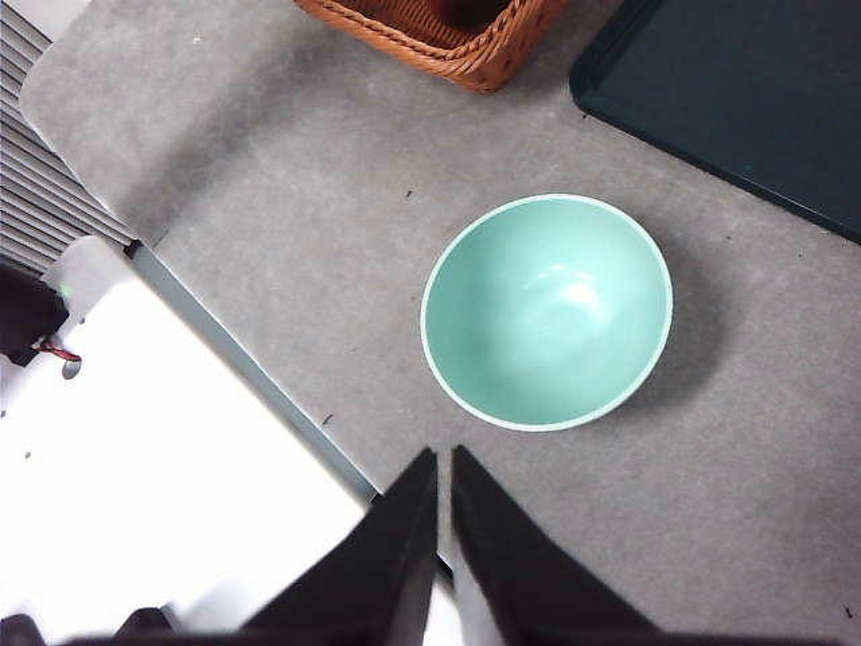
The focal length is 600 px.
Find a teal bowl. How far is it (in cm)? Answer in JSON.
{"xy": [548, 299], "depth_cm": 34.3}
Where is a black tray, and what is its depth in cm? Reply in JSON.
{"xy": [740, 86], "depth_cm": 34.6}
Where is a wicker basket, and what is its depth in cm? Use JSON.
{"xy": [479, 61], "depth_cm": 34.7}
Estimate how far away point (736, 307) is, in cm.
31.0
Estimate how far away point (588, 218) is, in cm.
31.1
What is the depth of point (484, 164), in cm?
39.4
